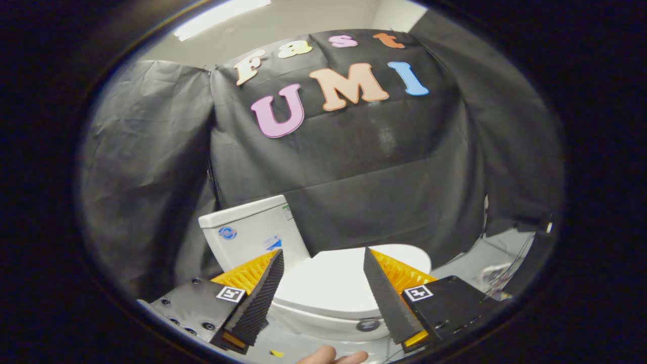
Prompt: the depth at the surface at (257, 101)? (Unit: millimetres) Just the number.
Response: 754

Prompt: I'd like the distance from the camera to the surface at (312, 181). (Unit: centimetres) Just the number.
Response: 78.1

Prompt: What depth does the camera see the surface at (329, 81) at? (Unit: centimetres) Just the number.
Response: 66.2

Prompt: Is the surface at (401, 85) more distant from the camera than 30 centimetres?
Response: yes

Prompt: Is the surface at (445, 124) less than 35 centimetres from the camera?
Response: no

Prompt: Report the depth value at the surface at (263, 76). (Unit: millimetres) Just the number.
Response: 709

